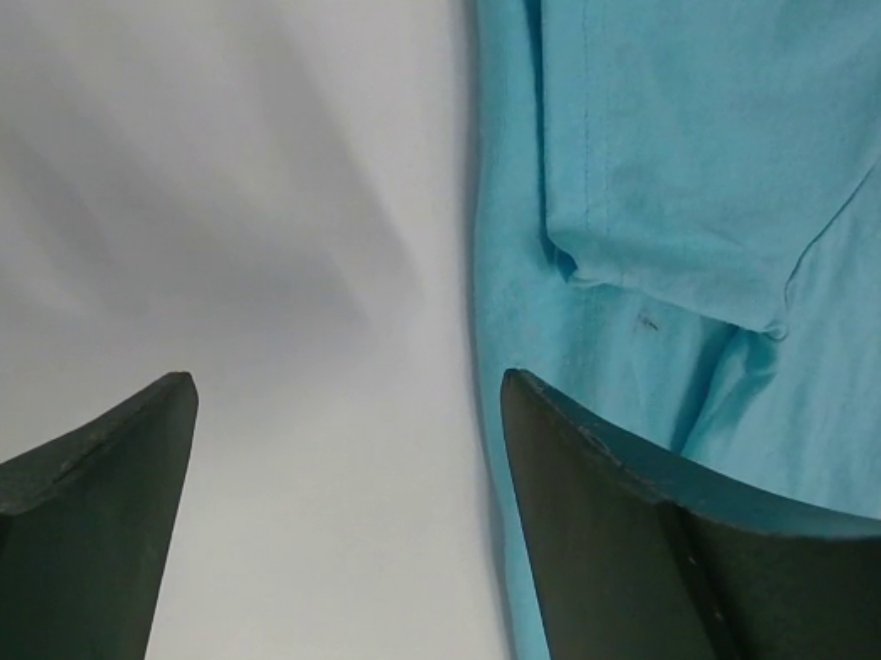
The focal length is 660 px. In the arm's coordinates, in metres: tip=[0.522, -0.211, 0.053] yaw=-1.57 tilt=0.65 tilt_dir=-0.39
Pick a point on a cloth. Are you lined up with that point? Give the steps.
Cloth: pixel (681, 187)
Where the gripper would land if lowered straight down: (312, 331)
Gap right in the picture ~ 0.104 m
Gap up in the picture ~ 0.035 m
Picture right, in the arm's axes = (cos(yaw), sin(yaw)) = (cos(-1.57), sin(-1.57)) = (0.001, -1.000)
Picture up, in the arm's axes = (-sin(yaw), cos(yaw)) = (1.000, 0.001)
Move = gap right * picture right + gap up * picture up = 0.104 * (0.001, -1.000) + 0.035 * (1.000, 0.001) = (0.035, -0.104) m
Goal = tip + move = (0.522, -0.211) + (0.035, -0.104) = (0.557, -0.315) m
Length of the move = sqrt(0.035**2 + (-0.104)**2) = 0.110 m
Lined up (within 0.02 m)? 0.110 >= 0.02, so no
